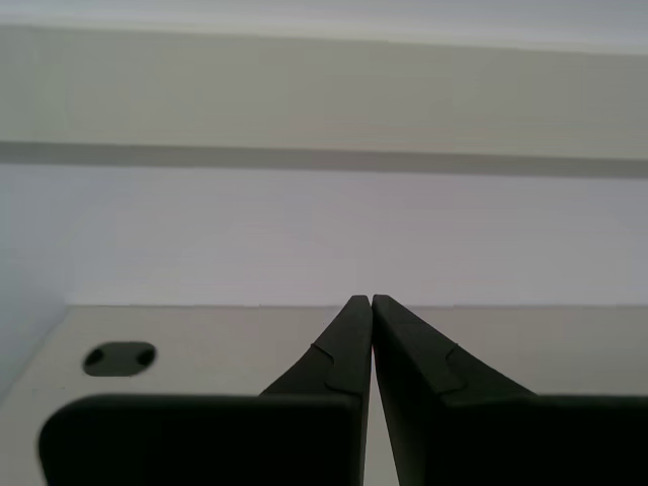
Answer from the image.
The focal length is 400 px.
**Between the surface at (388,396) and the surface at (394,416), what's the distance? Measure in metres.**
0.005 m

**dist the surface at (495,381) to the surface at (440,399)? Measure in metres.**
0.011 m

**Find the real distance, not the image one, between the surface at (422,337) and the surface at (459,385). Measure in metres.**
0.018 m

